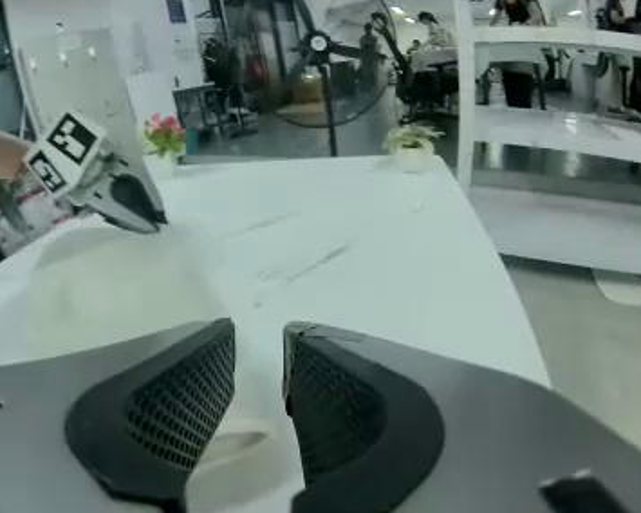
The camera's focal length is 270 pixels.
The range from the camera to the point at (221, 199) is 43.8 cm.
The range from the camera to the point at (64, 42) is 120.2 cm.
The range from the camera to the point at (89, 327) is 20.9 cm.
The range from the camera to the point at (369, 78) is 112.3 cm.
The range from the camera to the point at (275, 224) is 35.6 cm.
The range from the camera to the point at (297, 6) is 89.4 cm.
